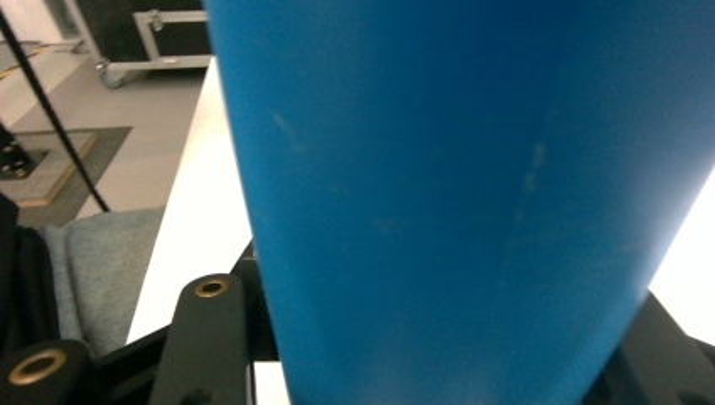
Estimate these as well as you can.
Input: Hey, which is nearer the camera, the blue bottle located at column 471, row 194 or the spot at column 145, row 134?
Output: the blue bottle located at column 471, row 194
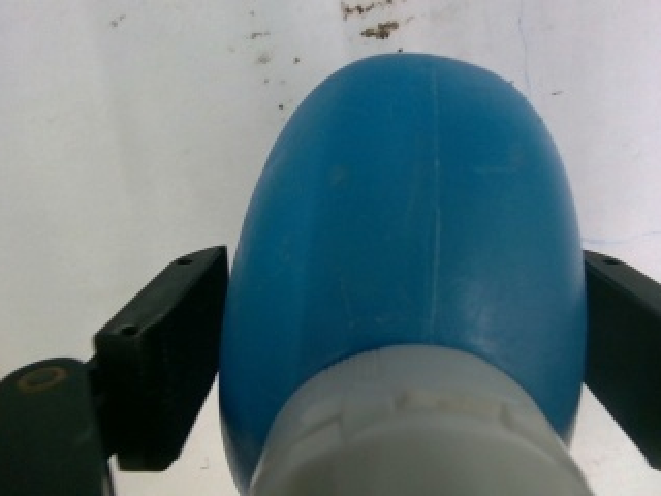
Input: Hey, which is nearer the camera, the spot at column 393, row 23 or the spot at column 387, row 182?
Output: the spot at column 387, row 182
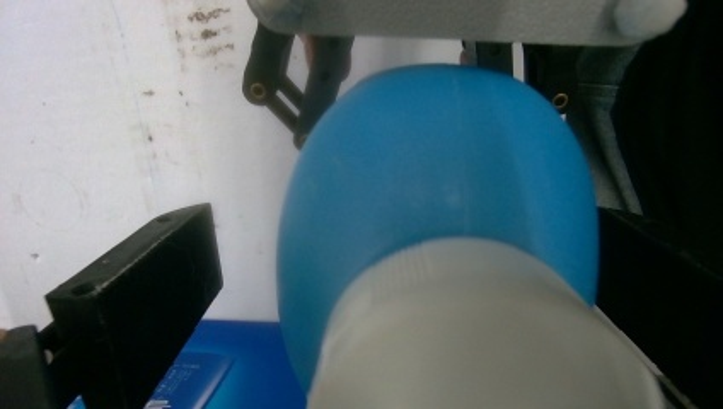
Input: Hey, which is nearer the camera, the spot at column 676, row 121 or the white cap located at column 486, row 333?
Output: the white cap located at column 486, row 333
